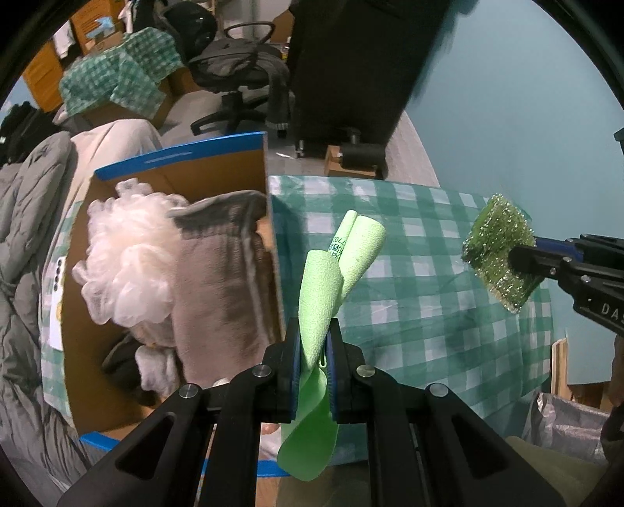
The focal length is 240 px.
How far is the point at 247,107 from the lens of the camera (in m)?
1.19

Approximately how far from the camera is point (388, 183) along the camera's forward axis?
34.5cm

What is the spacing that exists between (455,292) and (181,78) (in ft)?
7.02

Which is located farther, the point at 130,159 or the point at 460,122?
the point at 460,122

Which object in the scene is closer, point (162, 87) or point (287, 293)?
point (287, 293)

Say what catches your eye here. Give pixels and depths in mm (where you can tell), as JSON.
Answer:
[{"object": "scrubber", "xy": [499, 250], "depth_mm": 130}, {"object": "blue cardboard box", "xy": [183, 152], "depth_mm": 211}, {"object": "light green foam sheet", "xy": [332, 269], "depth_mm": 110}, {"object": "grey towel", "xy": [226, 273], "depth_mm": 179}, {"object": "green checked cloth", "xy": [421, 281], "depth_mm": 301}, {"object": "white mesh pouf", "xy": [121, 254]}]

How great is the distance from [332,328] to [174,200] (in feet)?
0.69

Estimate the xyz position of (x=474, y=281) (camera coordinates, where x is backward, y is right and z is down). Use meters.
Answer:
(-0.309, 0.256, 0.030)

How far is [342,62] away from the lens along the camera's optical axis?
65.7 centimetres

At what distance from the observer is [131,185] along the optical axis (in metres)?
0.19

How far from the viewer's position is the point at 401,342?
0.27 m

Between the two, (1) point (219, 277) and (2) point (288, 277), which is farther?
(2) point (288, 277)

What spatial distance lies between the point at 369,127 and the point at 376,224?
1110 mm

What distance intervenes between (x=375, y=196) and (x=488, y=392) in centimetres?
35.8

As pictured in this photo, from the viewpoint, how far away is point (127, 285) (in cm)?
15.5

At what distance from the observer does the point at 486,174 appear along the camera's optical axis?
50.0 cm

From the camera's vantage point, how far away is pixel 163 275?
171 millimetres

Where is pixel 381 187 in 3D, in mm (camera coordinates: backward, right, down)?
(-340, 107, -113)
